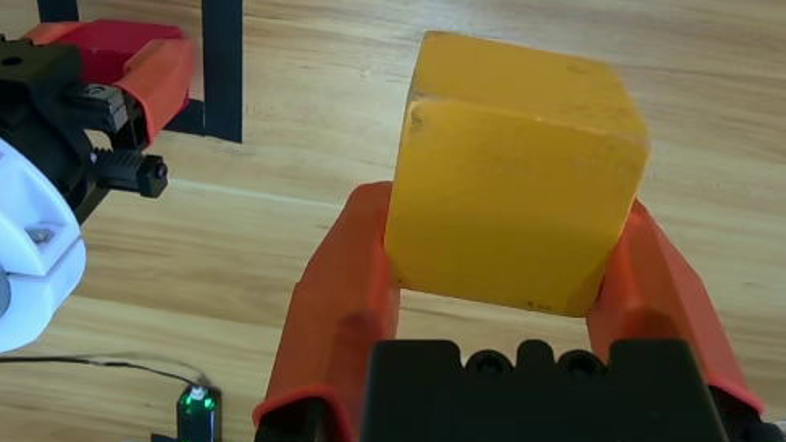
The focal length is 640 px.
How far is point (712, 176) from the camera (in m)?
0.32
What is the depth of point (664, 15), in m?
0.29
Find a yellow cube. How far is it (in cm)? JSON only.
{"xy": [525, 141], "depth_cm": 10.8}
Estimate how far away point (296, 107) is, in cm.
31.8
